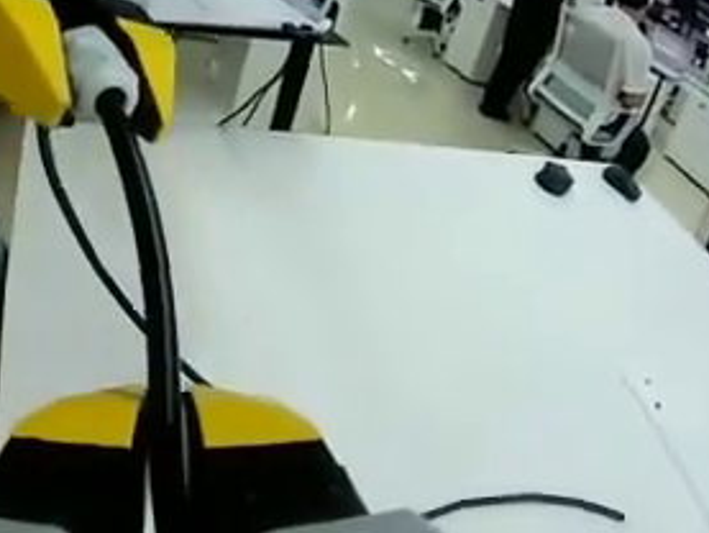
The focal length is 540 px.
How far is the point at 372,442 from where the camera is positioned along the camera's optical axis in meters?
0.373

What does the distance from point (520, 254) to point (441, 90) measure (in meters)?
3.154

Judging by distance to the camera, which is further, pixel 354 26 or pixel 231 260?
pixel 354 26

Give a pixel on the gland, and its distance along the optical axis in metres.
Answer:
(93, 75), 0.117 metres

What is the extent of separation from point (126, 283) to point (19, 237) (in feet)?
0.324

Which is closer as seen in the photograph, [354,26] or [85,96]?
[85,96]

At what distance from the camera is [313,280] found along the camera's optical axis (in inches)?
18.97

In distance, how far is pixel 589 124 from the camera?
2.507 meters

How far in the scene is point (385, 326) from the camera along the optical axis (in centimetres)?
46.8

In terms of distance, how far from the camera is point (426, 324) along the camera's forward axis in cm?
49.3

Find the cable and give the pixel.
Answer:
(144, 252)

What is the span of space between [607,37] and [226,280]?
265.3cm

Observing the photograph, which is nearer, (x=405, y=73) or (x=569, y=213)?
(x=569, y=213)

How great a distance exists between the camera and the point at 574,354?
540 mm

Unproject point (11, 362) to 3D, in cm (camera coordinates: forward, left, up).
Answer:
(29.4, 21.1, -7.2)

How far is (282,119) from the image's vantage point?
31.98 inches

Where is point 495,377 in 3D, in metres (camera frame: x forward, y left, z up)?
(0.469, -0.130, -0.101)

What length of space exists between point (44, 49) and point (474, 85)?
161.81 inches

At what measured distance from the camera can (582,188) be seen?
940 mm
